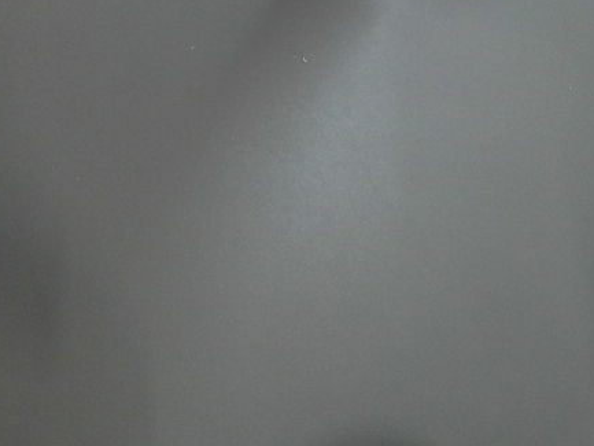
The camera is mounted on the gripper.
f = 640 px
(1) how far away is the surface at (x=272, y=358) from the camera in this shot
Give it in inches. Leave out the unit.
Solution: 13.5
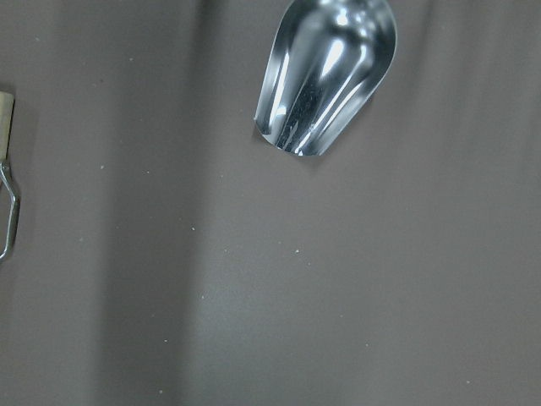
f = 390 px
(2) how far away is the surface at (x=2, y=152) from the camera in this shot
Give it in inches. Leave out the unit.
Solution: 14.1
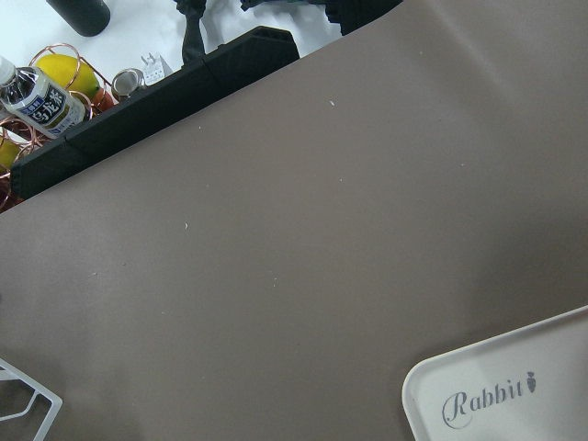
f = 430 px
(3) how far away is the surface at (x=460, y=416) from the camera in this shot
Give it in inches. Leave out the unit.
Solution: 14.6
